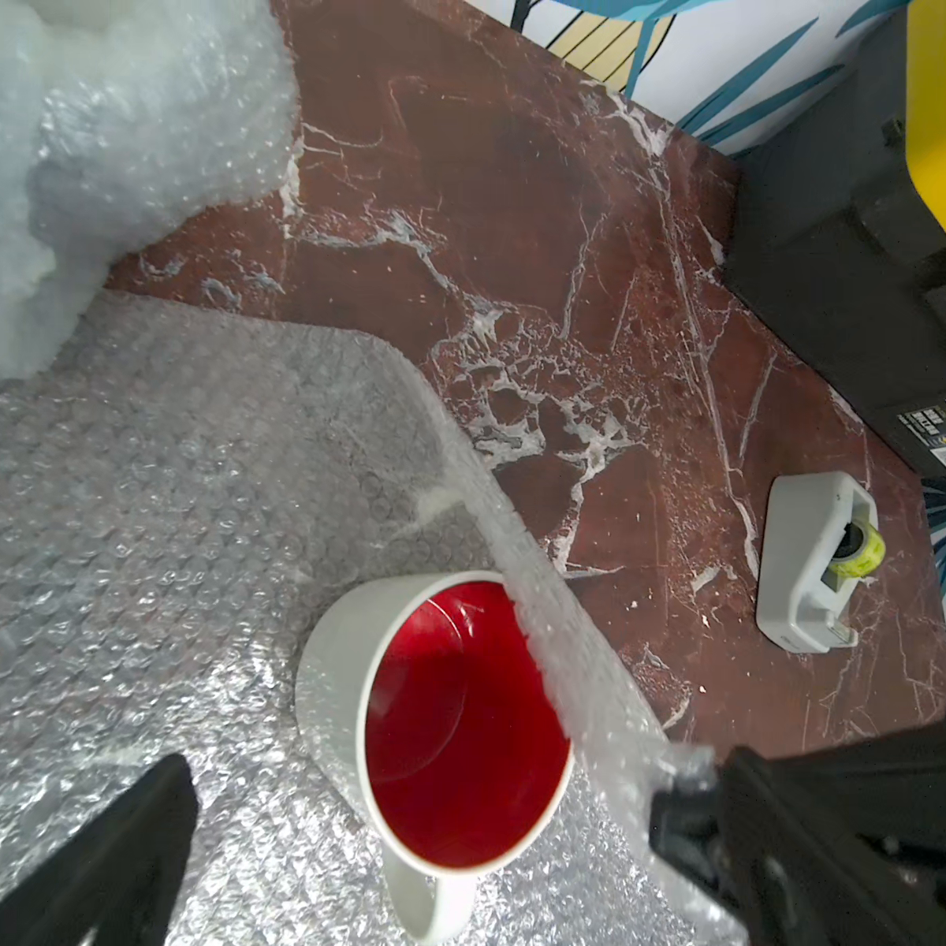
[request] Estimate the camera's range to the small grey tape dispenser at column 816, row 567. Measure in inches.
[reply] roughly 14.3 inches
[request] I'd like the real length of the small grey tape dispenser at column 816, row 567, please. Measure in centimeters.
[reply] roughly 11.9 centimeters
